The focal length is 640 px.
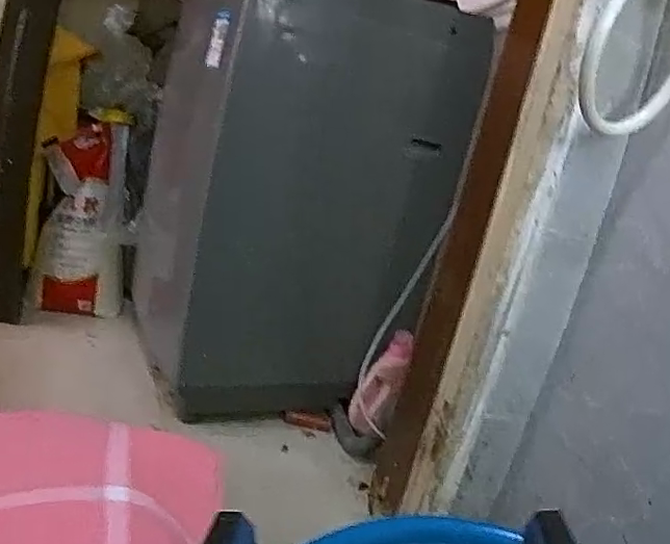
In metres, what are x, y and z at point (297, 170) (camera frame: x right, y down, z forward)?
(-0.066, -0.176, 1.090)

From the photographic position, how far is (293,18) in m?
0.987

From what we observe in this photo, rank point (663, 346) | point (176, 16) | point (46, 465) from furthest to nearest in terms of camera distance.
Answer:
point (176, 16), point (663, 346), point (46, 465)

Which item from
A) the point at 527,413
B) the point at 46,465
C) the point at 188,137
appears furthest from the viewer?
the point at 188,137

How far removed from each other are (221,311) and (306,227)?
8.36 inches

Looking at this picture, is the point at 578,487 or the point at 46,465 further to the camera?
the point at 578,487

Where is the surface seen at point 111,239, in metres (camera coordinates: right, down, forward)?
(-0.557, -0.091, 1.532)

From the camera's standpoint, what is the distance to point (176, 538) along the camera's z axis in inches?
9.38

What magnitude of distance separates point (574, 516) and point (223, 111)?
825 mm

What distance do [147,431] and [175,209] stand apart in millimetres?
956

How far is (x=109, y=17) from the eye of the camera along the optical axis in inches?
56.85

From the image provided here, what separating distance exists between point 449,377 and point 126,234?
978mm

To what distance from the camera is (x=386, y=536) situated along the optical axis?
0.392m

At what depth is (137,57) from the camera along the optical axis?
4.819 feet

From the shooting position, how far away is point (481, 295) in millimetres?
887

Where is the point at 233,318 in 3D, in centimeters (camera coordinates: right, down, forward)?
(-18.4, 8.2, 114.4)

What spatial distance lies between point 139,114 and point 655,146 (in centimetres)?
121.9

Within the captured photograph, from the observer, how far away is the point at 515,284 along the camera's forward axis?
0.863 m

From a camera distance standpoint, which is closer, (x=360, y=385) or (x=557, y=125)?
(x=557, y=125)

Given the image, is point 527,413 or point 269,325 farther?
point 269,325

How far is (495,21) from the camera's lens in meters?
1.163

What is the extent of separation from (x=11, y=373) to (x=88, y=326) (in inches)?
11.35

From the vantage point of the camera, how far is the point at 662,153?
762 millimetres
